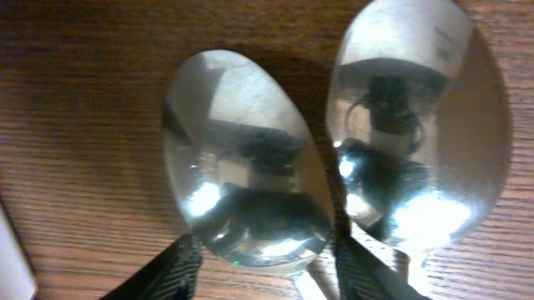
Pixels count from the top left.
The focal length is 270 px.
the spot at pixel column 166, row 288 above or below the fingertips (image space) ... below
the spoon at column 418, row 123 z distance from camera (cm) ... 6
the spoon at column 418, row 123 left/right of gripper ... right
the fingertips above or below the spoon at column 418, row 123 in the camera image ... below
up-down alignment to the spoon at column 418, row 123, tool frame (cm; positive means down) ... -5
